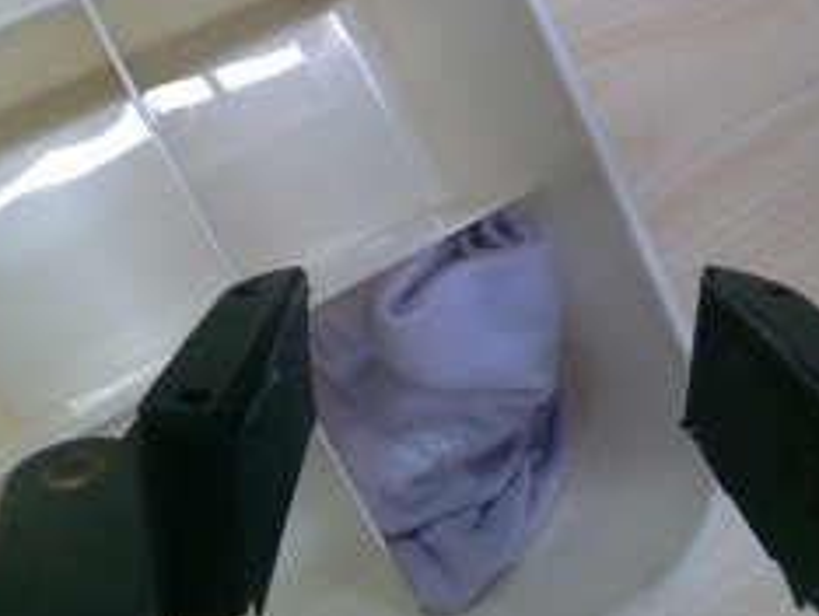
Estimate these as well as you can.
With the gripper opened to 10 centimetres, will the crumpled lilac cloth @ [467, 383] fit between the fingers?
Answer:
yes
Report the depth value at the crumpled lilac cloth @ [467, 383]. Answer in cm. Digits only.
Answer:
15.1
